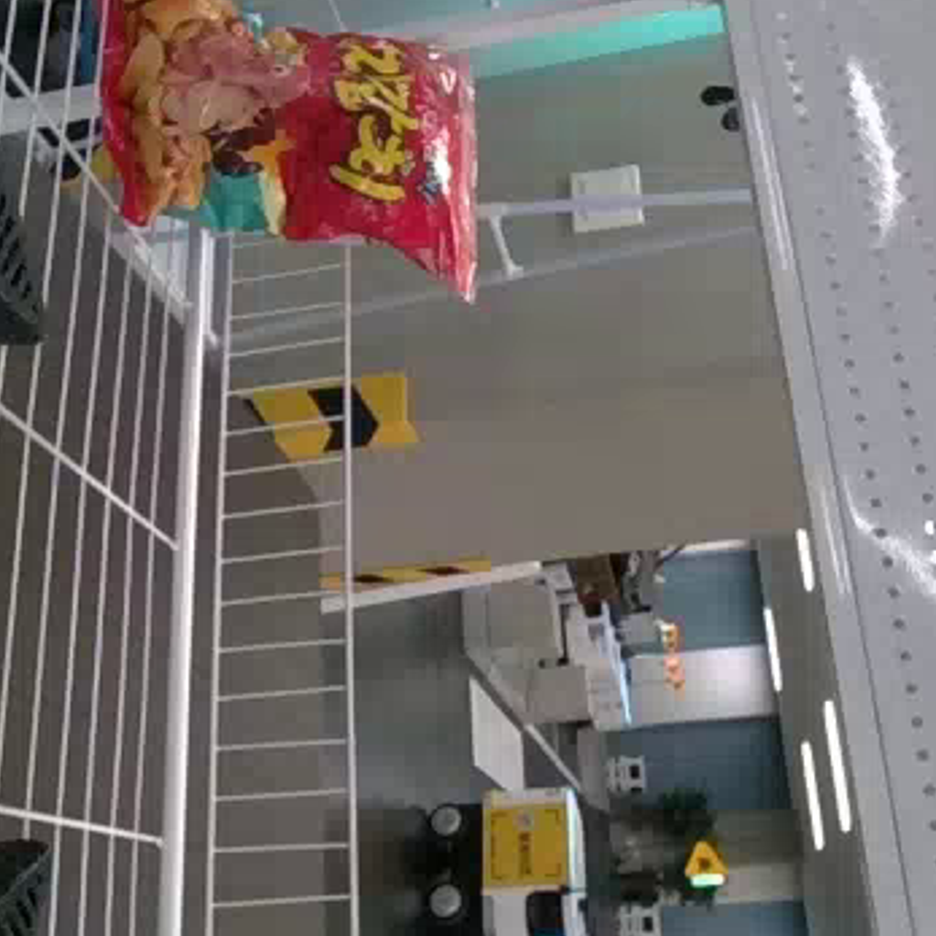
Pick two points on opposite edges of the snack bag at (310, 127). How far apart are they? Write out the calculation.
Actual size: about 21.6 cm
Endpoints: (100, 81), (474, 164)
Size in the image = sqrt((474 - 100)^2 + (164 - 81)^2) = 383 px
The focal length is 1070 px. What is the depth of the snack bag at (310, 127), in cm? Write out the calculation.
Distance from the camera = focal length * actual size / size in the image = 1070 * 21.6 / 383 = 60.3 cm
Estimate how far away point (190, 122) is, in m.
0.556
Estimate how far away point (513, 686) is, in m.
7.650
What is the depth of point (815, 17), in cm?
63.4
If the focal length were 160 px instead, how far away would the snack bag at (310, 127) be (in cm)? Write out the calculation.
Distance from the camera = focal length * actual size / size in the image = 160 * 21.6 / 383 = 9.0 cm
